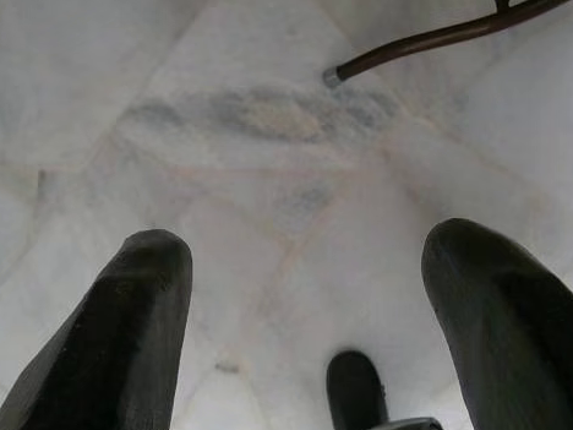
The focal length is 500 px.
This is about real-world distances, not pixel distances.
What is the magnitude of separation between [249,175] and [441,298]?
0.603 meters

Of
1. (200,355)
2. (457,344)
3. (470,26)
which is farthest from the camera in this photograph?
(200,355)

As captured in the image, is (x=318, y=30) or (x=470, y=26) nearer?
(x=470, y=26)

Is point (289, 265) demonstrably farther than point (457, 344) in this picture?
Yes

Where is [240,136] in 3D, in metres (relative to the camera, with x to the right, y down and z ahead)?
(-0.065, -0.110, 0.704)

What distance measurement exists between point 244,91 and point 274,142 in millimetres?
90

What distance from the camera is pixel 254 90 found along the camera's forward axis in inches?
28.15

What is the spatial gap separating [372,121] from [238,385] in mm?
402

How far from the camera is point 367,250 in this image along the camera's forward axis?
66.9 centimetres

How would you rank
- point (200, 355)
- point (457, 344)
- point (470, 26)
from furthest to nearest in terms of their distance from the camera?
1. point (200, 355)
2. point (470, 26)
3. point (457, 344)

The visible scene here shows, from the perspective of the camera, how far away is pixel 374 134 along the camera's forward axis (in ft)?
2.282

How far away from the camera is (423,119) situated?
697mm

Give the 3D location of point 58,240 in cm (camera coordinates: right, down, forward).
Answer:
(-32.4, 3.7, 69.7)

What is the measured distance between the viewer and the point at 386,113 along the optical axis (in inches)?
27.55

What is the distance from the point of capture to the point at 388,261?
66.6 cm

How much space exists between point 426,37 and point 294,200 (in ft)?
0.861

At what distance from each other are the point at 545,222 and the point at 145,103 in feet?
1.912

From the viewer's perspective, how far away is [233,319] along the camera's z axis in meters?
0.664

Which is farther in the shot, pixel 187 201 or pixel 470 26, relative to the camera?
pixel 187 201

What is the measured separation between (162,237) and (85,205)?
0.655 meters

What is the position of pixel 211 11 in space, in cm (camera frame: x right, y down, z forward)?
(-11.3, -30.5, 74.8)

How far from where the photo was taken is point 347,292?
26.05 inches

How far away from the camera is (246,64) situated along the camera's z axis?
0.723 metres
